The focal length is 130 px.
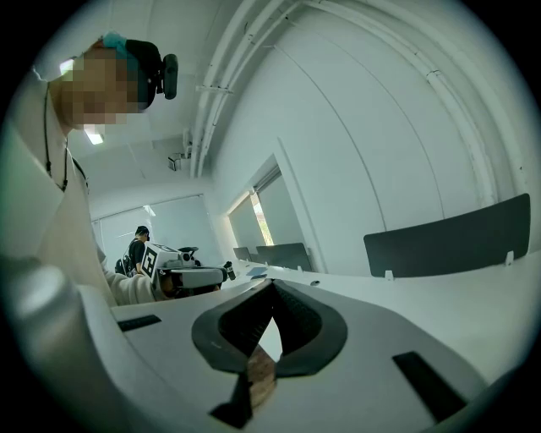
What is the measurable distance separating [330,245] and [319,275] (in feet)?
0.740

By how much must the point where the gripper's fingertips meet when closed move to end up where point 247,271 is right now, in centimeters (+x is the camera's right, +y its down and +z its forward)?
(-29.8, 61.6, 134.8)

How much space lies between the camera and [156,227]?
2.114 metres

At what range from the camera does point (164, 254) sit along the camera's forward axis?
20.2 cm

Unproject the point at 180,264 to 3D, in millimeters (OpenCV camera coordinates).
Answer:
(-197, 102, 228)

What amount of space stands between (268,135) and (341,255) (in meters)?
1.155

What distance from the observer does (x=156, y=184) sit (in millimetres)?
2199

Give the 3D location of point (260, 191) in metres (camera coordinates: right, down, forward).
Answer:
(-0.162, -0.346, 1.731)

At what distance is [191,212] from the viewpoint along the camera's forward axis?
2554 millimetres

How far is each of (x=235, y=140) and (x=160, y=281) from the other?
181.8 cm

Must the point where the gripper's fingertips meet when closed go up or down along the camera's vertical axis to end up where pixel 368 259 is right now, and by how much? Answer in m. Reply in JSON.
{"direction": "down", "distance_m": 0.163}

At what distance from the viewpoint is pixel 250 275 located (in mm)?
1297

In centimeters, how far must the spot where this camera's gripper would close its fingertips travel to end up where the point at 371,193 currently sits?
71.8

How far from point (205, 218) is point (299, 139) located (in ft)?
8.529

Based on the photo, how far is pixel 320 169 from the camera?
76.4cm

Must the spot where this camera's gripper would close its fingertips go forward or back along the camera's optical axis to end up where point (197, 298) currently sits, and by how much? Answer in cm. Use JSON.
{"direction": "back", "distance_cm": 3.8}

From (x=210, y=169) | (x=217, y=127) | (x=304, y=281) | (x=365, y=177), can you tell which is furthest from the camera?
(x=210, y=169)

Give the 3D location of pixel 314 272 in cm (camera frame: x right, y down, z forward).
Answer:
(31.8, 43.0, 90.5)

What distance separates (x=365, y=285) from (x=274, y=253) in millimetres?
867

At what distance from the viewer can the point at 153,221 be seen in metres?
2.090

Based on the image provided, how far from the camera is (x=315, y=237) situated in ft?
2.985

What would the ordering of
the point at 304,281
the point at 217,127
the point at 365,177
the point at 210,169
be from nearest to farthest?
the point at 365,177, the point at 304,281, the point at 217,127, the point at 210,169

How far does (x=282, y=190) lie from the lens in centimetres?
140.2

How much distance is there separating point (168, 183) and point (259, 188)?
2.293 metres

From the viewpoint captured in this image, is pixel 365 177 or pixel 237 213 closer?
pixel 365 177

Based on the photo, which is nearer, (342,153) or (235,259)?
(342,153)

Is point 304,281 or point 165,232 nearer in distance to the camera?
point 304,281
